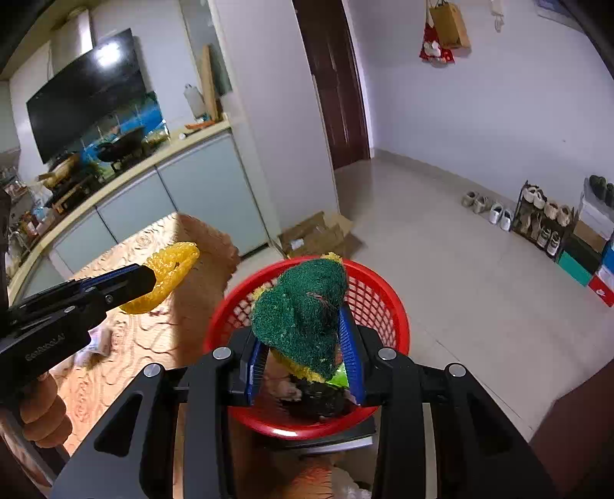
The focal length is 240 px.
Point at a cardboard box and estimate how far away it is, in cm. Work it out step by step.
Pixel: (325, 233)
Endpoints: (280, 234), (350, 234)
Apparent size = 350 − 280 = 70 px
True size ≈ 31.7 cm
Depth = focal length × true size / apparent size = 240 × 31.7 / 70 = 108.7 cm
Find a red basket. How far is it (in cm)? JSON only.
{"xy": [376, 305], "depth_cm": 25.3}
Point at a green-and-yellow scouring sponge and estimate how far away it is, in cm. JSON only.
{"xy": [295, 318], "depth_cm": 9.0}
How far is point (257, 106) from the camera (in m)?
0.719
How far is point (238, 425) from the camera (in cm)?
24.6
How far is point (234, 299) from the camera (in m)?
0.266
